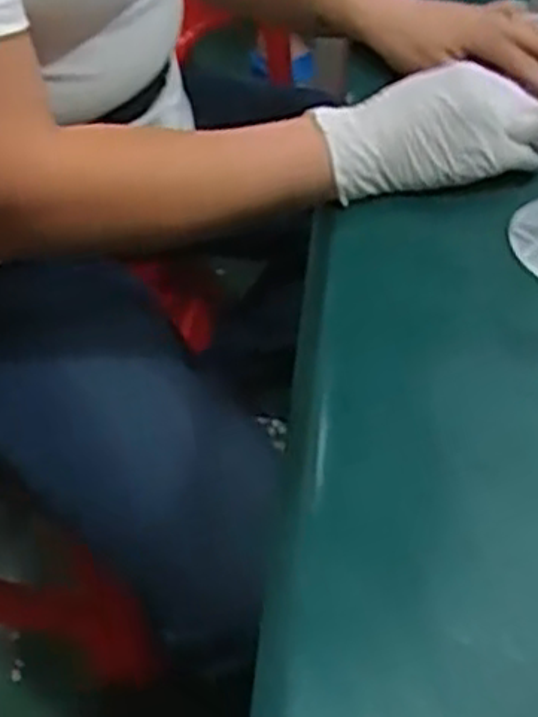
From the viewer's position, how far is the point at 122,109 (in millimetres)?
694

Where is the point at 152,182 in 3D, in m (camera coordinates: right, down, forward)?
(-0.073, -0.111, 0.607)

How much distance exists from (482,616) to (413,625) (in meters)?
0.034

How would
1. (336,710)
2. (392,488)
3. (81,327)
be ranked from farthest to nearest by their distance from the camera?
1. (81,327)
2. (392,488)
3. (336,710)

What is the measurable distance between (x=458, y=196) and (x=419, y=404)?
8.13 inches

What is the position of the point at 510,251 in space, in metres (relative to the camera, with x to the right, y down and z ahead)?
(0.158, -0.070, 0.635)

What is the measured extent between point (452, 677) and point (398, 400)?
0.153 meters

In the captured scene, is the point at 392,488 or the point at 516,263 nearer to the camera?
the point at 392,488

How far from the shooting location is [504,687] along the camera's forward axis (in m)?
0.442

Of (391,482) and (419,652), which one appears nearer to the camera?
(419,652)

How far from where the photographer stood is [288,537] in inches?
19.11

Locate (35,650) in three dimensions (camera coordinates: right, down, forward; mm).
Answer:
(-288, 359, 1181)

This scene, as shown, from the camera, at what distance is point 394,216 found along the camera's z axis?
0.667 m

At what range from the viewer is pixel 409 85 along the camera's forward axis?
66.5 centimetres

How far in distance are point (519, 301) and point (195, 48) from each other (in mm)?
941

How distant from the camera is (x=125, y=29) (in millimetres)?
678

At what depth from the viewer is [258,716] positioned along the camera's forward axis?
0.426m

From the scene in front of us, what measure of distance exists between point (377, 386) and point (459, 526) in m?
0.093

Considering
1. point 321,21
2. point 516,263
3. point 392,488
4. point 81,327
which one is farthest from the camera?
point 321,21

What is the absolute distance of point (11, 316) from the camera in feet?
2.437

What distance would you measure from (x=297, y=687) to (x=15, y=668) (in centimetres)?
84.2

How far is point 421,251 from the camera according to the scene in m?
0.636

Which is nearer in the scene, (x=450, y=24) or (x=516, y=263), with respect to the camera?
(x=516, y=263)
